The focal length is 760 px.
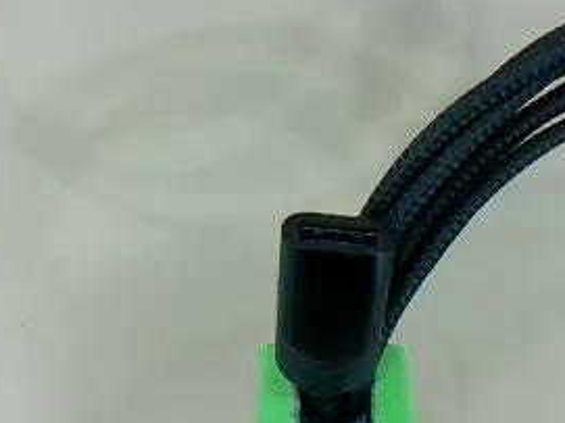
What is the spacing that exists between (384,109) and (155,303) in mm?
103

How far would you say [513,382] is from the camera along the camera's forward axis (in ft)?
0.98

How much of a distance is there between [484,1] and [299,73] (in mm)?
66

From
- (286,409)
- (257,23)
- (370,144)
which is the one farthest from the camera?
(370,144)

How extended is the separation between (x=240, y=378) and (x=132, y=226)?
74mm

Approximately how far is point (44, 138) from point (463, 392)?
0.19 metres

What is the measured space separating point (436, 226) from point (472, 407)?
0.19 metres

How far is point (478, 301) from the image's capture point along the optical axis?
28.0cm

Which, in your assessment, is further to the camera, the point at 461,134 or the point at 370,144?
the point at 370,144

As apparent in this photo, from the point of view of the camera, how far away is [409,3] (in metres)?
0.23

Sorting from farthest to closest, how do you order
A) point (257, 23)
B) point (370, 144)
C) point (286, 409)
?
point (370, 144), point (257, 23), point (286, 409)

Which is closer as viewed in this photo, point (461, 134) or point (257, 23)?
point (461, 134)

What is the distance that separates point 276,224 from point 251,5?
74 mm

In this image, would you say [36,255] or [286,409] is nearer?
[286,409]

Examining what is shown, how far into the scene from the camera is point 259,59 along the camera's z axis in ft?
0.76

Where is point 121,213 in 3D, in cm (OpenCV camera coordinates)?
(-5.3, 0.1, 24.5)

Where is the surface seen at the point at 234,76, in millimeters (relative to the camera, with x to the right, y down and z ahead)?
(-15, -42, 233)

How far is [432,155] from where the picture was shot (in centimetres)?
12.9

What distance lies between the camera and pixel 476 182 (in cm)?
13.4

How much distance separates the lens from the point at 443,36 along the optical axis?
23.7cm

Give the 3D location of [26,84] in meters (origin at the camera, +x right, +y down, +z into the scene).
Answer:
(-0.080, -0.040, 0.223)

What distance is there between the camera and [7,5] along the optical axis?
0.21 meters

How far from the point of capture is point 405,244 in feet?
0.44
